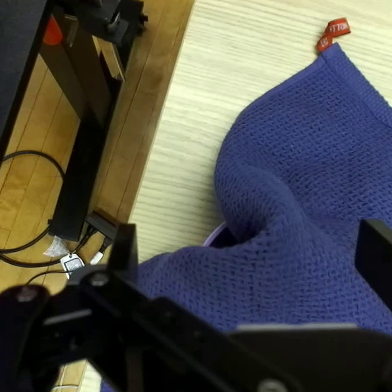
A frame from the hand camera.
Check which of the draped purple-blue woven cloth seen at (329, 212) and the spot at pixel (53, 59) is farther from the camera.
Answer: I'd go with the spot at pixel (53, 59).
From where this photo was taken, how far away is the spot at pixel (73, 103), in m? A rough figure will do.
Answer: 0.79 metres, roughly.
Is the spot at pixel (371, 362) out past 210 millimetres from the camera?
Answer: no
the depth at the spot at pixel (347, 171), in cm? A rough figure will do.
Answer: 29 centimetres.
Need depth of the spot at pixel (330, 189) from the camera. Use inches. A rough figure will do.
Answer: Depth: 11 inches.
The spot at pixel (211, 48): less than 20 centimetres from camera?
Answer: no
